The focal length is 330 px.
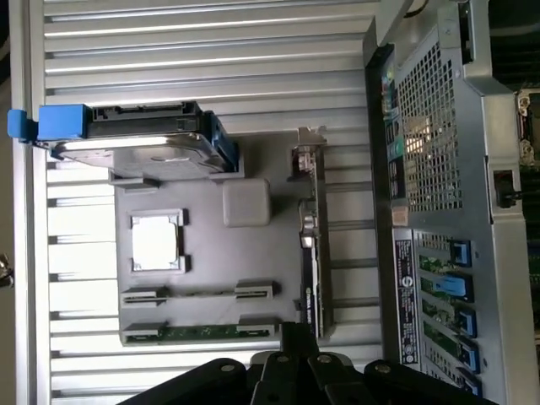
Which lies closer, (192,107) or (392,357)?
(192,107)

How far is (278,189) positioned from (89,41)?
0.265 meters

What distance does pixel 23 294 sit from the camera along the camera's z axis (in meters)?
0.346

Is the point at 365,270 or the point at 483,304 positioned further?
the point at 365,270

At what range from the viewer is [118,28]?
14.24 inches

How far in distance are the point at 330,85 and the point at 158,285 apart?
0.274m

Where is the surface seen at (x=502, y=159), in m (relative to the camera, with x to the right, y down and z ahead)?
(0.122, -0.024, 0.172)

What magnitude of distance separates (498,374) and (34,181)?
43.4 centimetres

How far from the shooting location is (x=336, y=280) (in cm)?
34.1

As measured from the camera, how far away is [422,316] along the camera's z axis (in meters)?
0.311

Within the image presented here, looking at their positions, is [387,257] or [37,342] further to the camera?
[37,342]

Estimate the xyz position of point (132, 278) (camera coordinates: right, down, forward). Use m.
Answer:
(-0.139, 0.073, 0.337)

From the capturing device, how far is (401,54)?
0.925 feet

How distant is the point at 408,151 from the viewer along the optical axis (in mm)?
276

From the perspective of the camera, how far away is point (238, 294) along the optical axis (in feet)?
1.021

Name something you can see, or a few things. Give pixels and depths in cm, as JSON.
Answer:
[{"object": "case wall", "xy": [431, 169], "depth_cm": 23.5}, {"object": "upright hard drive", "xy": [143, 143], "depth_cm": 19.7}, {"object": "square processor", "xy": [156, 240], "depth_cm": 32.5}, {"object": "slatted metal table", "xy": [211, 50], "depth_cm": 35.7}, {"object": "upright green expansion card", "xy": [202, 332], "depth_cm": 32.2}]

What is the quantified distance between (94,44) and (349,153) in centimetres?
30.2

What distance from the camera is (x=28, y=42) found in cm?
36.5
